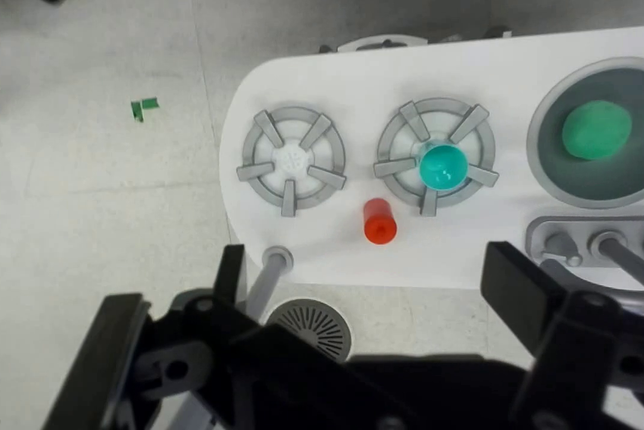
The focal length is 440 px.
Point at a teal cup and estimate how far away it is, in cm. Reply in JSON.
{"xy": [443, 167], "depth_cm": 49.9}
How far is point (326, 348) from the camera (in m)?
1.304
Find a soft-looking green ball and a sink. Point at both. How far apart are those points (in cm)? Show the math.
Soft-looking green ball: at (596, 130), depth ≈ 51.3 cm
Sink: at (551, 160), depth ≈ 53.2 cm
Gap across the image ≈ 5.3 cm
Depth gap = 53.2 − 51.3 = 1.9 cm
Straight-line distance = √(gap across the image² + depth gap²) = √(5.3² + 1.9²) = 5.6 cm
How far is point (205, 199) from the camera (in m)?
1.150
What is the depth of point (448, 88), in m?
0.528
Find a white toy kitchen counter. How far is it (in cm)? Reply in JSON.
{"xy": [354, 71], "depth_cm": 54.1}
